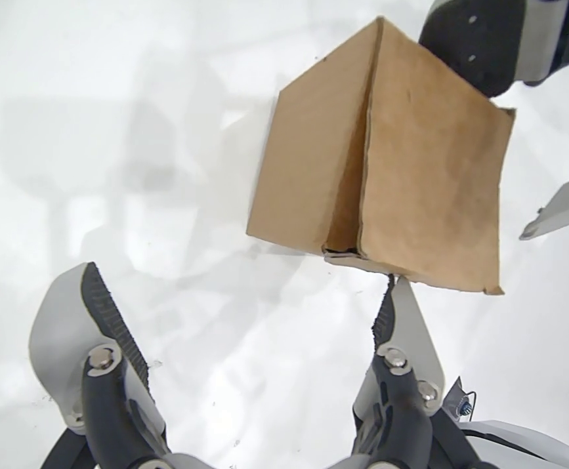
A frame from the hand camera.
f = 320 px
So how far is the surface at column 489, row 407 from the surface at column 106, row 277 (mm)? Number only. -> 2166
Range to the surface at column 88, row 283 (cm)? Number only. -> 8.4
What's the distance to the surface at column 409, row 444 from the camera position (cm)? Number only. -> 6.0
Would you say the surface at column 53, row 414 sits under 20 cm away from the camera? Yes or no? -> yes
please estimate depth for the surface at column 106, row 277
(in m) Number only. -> 0.144
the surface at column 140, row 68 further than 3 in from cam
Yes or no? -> yes
